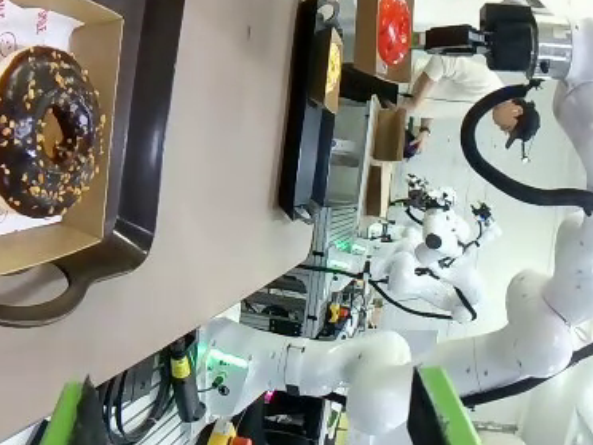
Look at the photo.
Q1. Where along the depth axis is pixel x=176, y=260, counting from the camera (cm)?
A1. 58 cm

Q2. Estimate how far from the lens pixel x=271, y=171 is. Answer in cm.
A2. 90 cm

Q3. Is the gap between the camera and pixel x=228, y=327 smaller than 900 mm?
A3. No

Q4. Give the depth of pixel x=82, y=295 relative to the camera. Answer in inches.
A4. 14 in

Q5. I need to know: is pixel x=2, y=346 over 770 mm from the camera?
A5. No

